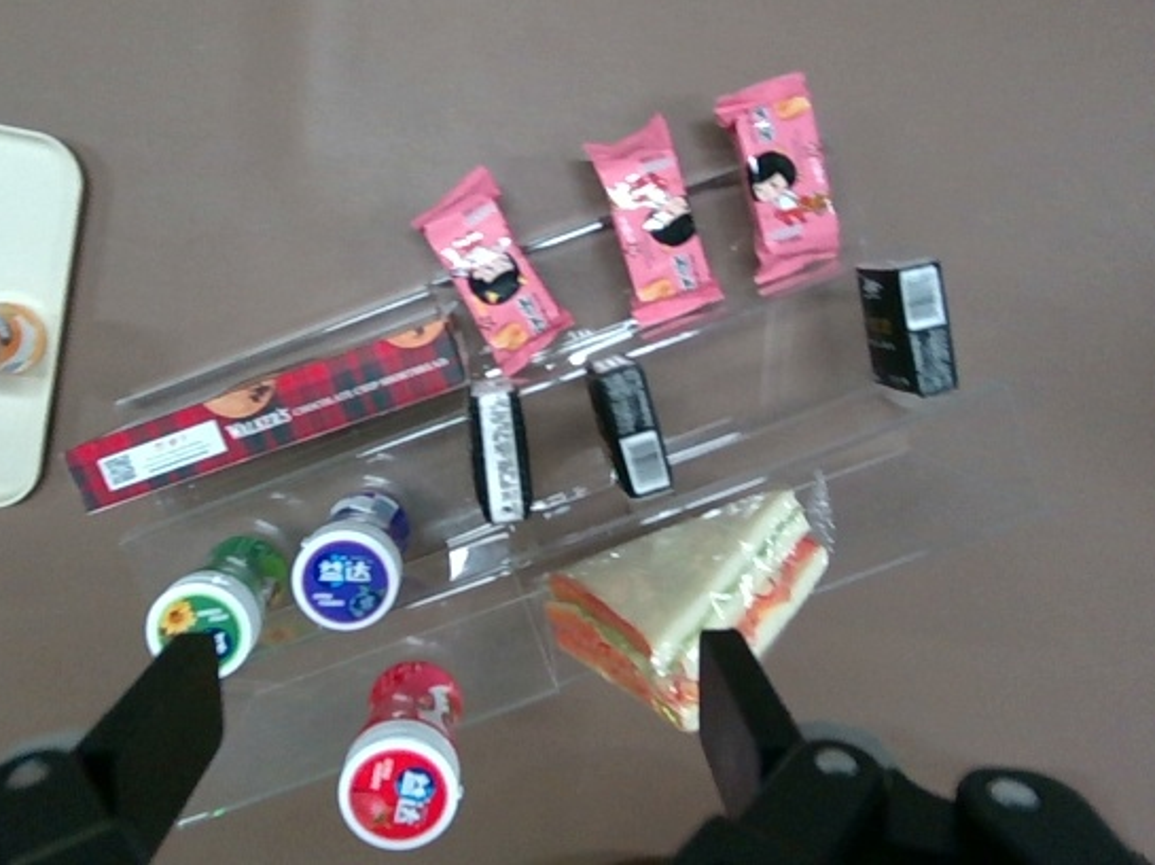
> Jaw opening for the red biscuit box? No need to be exact. Tell me briefly.
roughly 41 mm
> I need to know which of the red biscuit box and the red-capped bottle is farther from the camera. Tell me briefly.
The red biscuit box, it's more distant.
> Actual length of the red biscuit box, please. No need to be exact. Tell me briefly.
Around 236 mm, longest side.
